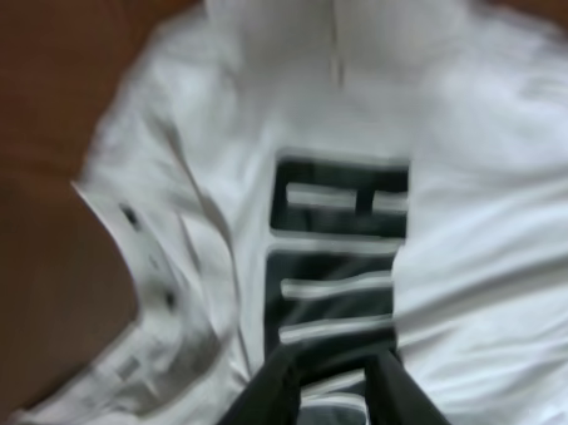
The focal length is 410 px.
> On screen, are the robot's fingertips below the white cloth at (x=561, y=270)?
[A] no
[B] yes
B
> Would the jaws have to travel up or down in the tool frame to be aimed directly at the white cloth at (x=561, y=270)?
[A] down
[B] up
A
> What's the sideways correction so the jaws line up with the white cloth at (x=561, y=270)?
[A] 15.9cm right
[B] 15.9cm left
A
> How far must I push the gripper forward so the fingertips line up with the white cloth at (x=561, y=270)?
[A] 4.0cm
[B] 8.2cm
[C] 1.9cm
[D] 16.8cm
D
